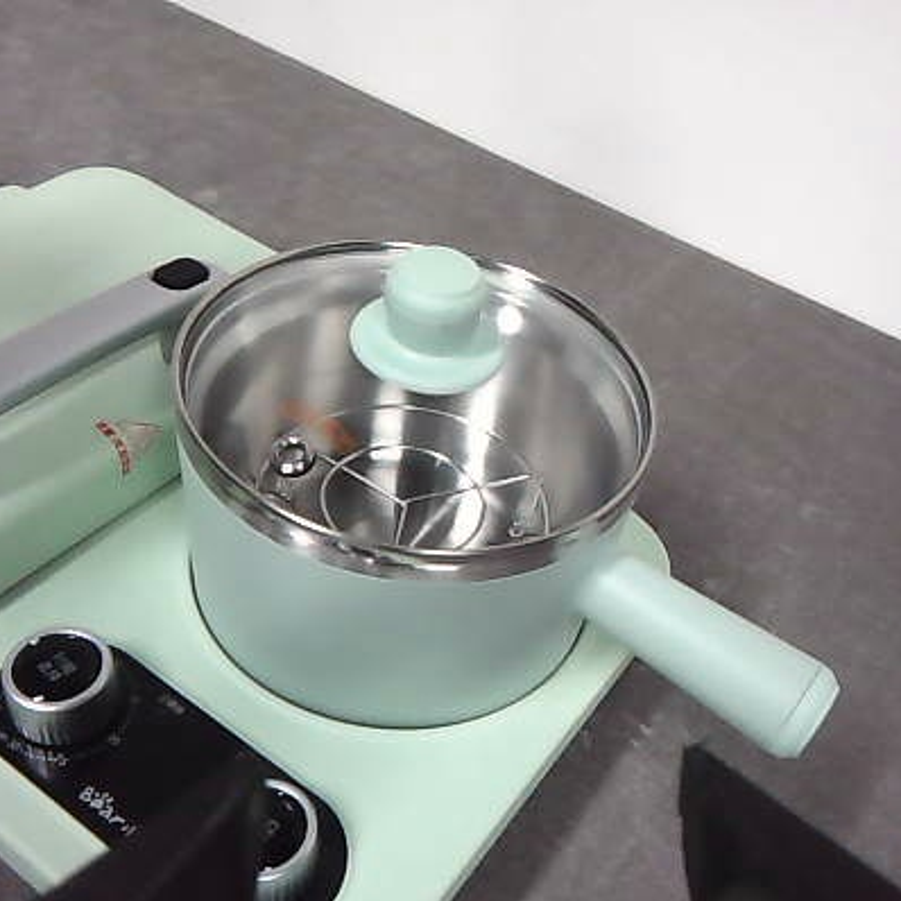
lateral offset of the mint-green steel-rimmed pot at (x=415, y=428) from the gripper fingers (centimetres)?
Left: 2.1 cm
side-to-side offset of the lid at (x=515, y=442) from fingertips
(Unit: centimetres)
Right: 1.6 cm
In the direction the gripper is pointing, how far off is the lid at (x=515, y=442) (centimetres)?
26.5 cm
